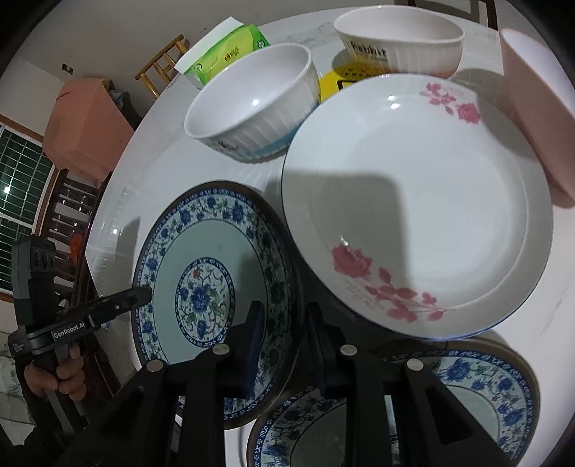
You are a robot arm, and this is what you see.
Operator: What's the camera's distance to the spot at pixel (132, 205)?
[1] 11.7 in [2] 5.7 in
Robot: [1] 11.7 in
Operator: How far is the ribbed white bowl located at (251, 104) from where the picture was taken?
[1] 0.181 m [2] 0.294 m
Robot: [1] 0.181 m
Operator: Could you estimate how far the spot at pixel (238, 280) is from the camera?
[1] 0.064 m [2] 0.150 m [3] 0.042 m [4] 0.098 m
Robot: [2] 0.150 m
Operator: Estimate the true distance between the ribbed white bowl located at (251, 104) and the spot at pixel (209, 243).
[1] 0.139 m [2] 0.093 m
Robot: [1] 0.139 m
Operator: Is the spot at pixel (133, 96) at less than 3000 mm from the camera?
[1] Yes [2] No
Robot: [1] Yes
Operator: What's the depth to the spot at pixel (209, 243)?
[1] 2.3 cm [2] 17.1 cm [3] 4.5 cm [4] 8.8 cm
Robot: [2] 17.1 cm
